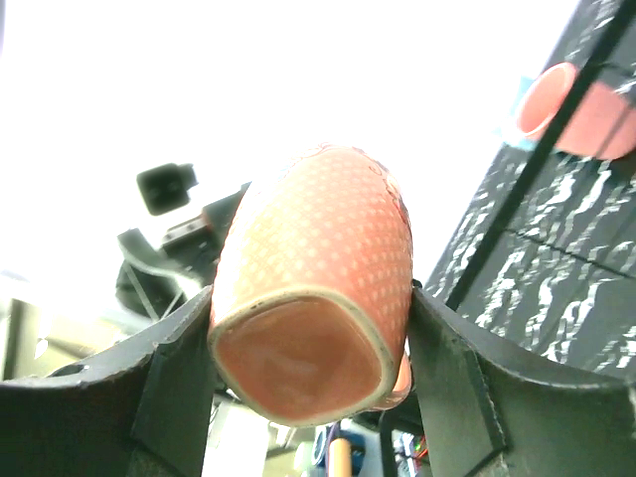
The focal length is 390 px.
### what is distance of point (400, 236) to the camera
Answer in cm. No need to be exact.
~13 cm

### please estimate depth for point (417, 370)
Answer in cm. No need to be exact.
~12 cm

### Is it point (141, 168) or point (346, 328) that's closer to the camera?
point (346, 328)

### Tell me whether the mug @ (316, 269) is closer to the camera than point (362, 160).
yes

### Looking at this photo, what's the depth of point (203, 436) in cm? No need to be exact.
~11 cm

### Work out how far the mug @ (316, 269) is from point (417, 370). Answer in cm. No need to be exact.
~5 cm

